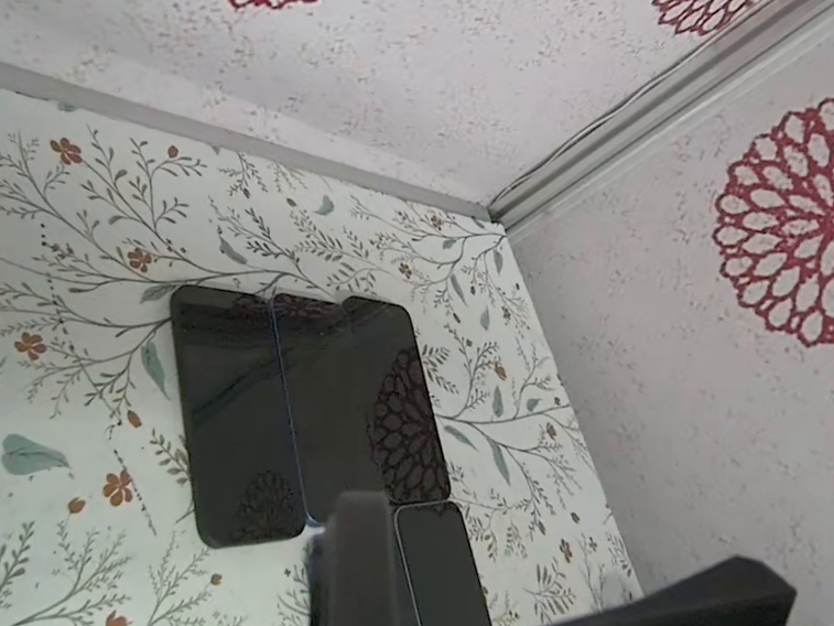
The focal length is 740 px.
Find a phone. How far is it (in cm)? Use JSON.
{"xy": [241, 452], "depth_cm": 41.9}
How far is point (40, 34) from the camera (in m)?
0.475
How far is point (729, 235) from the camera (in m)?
0.702
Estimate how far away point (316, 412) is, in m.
0.469
